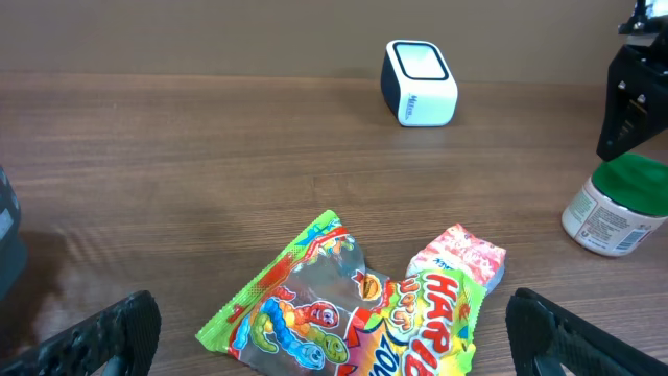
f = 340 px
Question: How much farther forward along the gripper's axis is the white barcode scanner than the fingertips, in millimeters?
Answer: 410 millimeters.

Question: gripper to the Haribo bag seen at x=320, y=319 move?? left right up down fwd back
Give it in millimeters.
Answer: 8 millimeters to the left / 86 millimeters down / 76 millimeters forward.

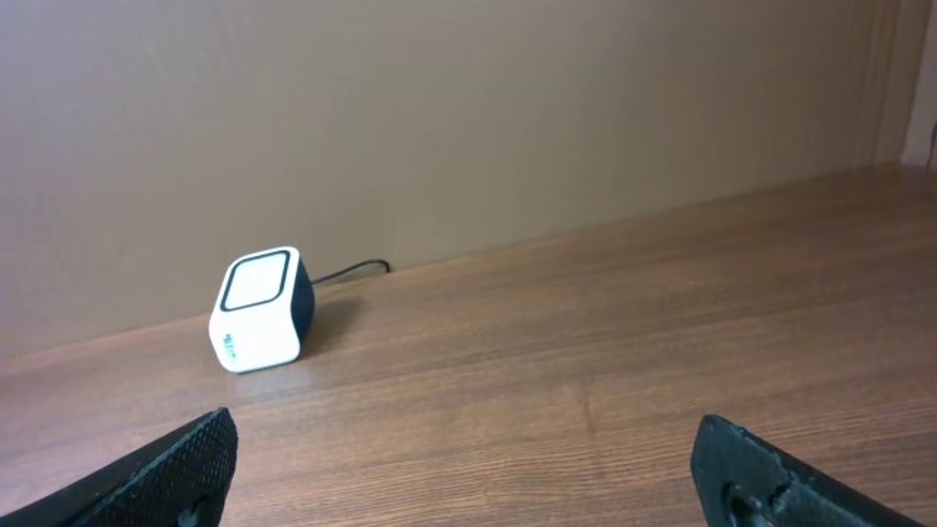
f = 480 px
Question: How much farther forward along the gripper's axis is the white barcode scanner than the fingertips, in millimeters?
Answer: 350 millimeters.

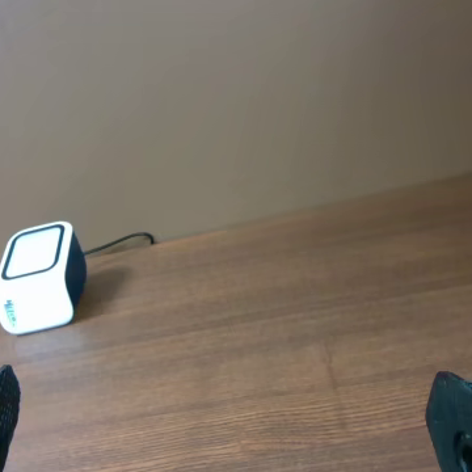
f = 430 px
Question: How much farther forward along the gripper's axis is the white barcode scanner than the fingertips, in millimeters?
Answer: 346 millimeters.

